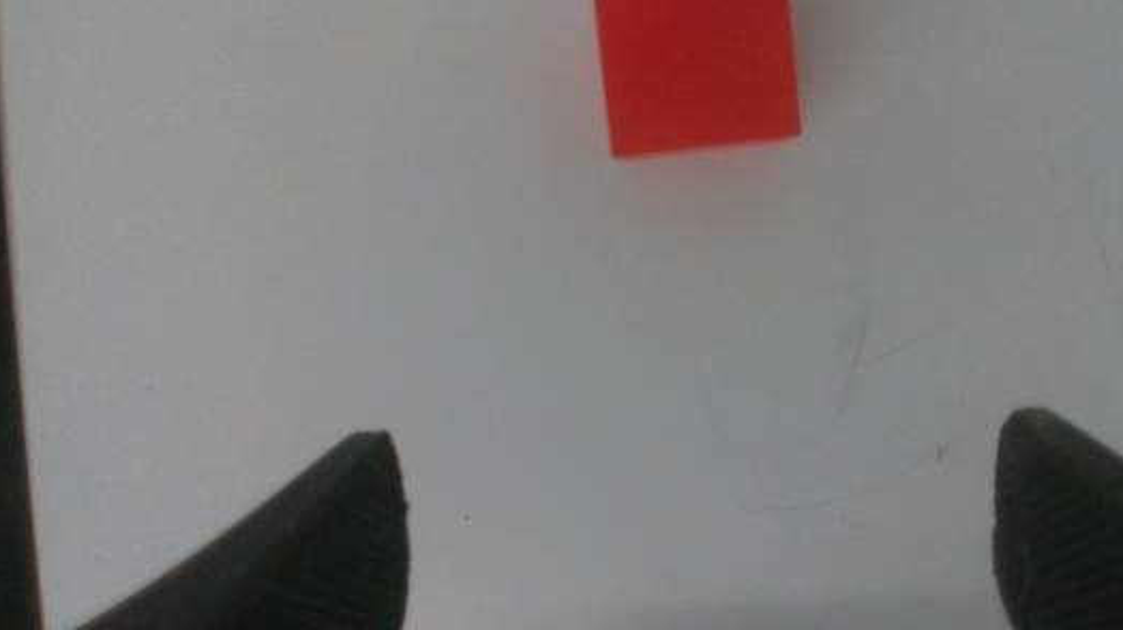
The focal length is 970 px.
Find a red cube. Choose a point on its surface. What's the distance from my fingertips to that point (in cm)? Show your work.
Where the fingertips would meet: at (708, 497), depth ≈ 11.9 cm
Red cube: at (697, 48), depth ≈ 24.2 cm
Ahead = object depth - fingertip depth = 24.2 - 11.9 = 12.3 cm
Right of the fingertips ≈ 0.1 cm
Down from the fingertips ≈ -8.0 cm
Total distance = sqrt(ahead^2 + right^2 + down^2) = sqrt(12.3^2 + 0.1^2 + (-8.0)^2) = 14.7 cm
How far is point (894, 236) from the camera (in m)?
0.296
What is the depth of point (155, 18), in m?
0.294
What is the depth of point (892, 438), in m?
0.298
